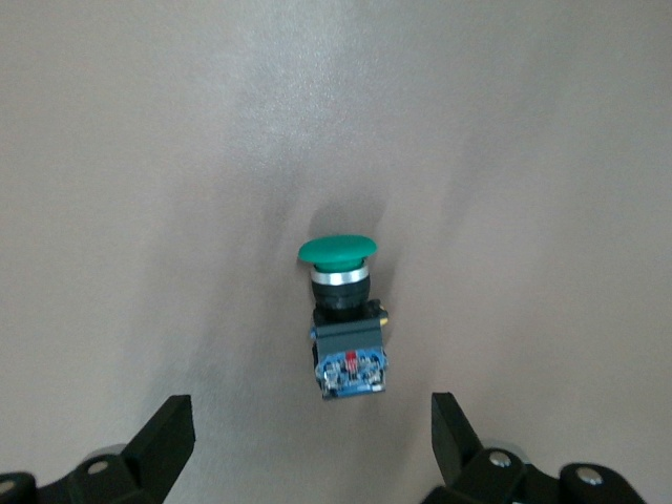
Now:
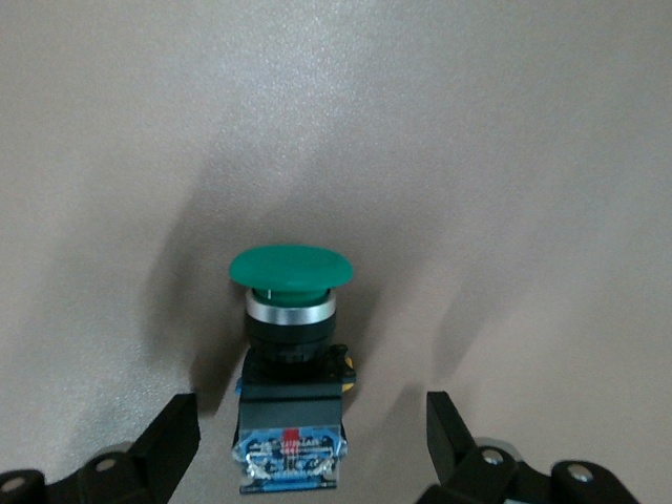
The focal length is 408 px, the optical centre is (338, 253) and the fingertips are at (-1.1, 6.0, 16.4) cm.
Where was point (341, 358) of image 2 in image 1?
[377, 306]
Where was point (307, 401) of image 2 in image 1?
[358, 333]
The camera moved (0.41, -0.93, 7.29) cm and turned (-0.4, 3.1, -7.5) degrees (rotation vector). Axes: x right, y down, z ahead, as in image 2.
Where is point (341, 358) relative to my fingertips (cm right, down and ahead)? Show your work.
Same point in image 1: (377, 306)
Lens distortion: small
Corrected for the turn = (377, 306) rotated by (0.4, -3.1, 7.5) degrees = (348, 306)
Parallax in y = 306 - 358 = -52 px
Pixels from centre = 306 - 253 = 53 px
Depth = (focal length × move down - pixels from centre × move ahead) / parallax = (408 × (-0.93) - 53 × 7.29) / (-52) = (-379.44 - 386.37) / (-52) = -765.81 / (-52) = 14.7 cm
Right of the camera = (x - centre x) × depth / focal length = (341 - 338) × 14.7 / 408 = 0.1 cm
Down from the camera = (y - centre y) × depth / focal length = (358 - 253) × 14.7 / 408 = 3.8 cm
From the fingertips = (right, down, depth) - fingertips = (0.1, 3.8, 14.7) - (-1.1, 6.0, 16.4) = (1.2, -2.2, -1.7) cm
Between the fingers? no
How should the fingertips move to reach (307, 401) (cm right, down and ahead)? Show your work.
Same point in image 1: (358, 333)
Lens distortion: small
Corrected for the turn = (358, 333) rotated by (0.4, -3.1, 7.5) degrees = (326, 330)
Parallax in y = 330 - 401 = -71 px
Pixels from centre = 330 - 253 = 77 px
Depth = (focal length × move down - pixels from centre × move ahead) / parallax = (408 × (-0.93) - 77 × 7.29) / (-71) = (-379.44 - 561.33) / (-71) = -940.77 / (-71) = 13.3 cm
Right of the camera = (x - centre x) × depth / focal length = (307 - 338) × 13.3 / 408 = -1.0 cm
Down from the camera = (y - centre y) × depth / focal length = (401 - 253) × 13.3 / 408 = 4.8 cm
From the fingertips = (right, down, depth) - fingertips = (-1.0, 4.8, 13.3) - (-1.1, 6.0, 16.4) = (0.1, -1.2, -3.1) cm
Between the fingers? maybe
